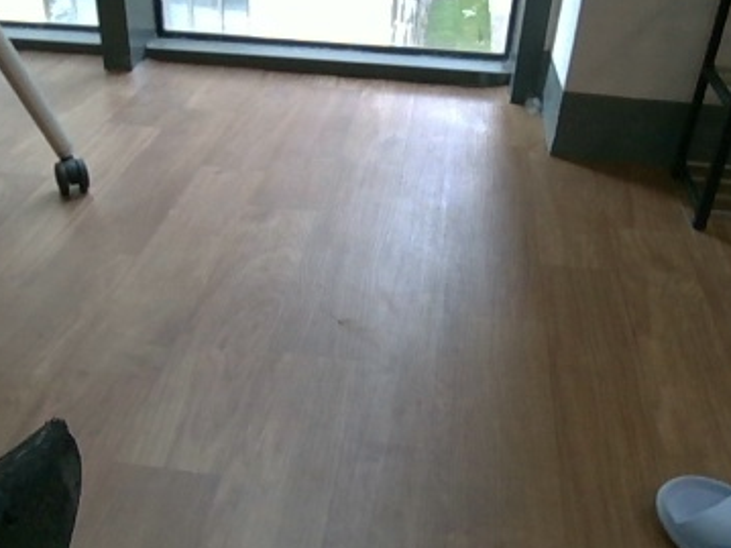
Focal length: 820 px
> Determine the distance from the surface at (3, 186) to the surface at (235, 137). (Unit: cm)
40.1 cm.
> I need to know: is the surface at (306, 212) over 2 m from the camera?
No.
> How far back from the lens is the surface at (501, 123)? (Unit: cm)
154.1 cm.
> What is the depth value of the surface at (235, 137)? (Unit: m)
1.433 m.
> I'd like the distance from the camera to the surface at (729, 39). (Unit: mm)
1212 mm.
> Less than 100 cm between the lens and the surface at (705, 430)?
Yes.
